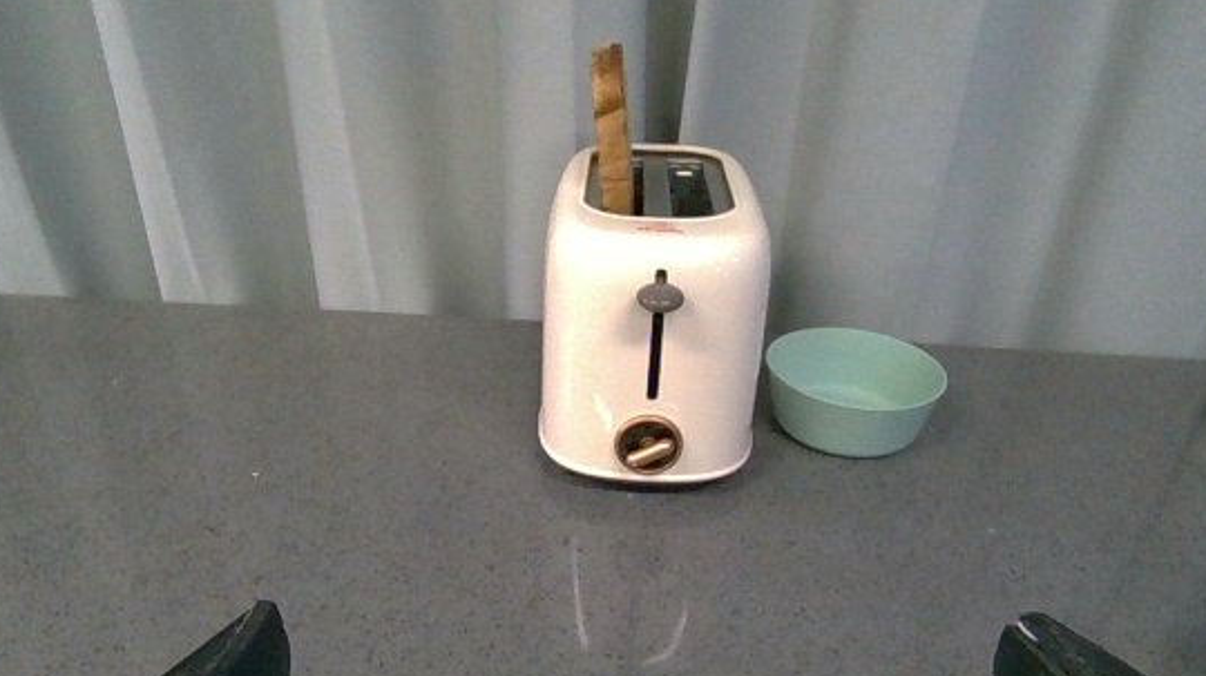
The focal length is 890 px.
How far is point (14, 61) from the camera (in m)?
0.709
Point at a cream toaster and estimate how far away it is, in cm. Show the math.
Pixel: (657, 293)
Edge pixels: (543, 309), (764, 318)
Apparent size = √((764 − 543)² + (318 − 309)²) = 221 px
Physical size ≈ 12.4 cm
Distance = focal length × physical size / apparent size = 890 × 12.4 / 221 = 49.9 cm
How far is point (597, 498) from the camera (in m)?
0.551
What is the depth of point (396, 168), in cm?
72.0
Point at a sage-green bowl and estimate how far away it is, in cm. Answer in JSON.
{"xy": [840, 373], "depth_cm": 67.0}
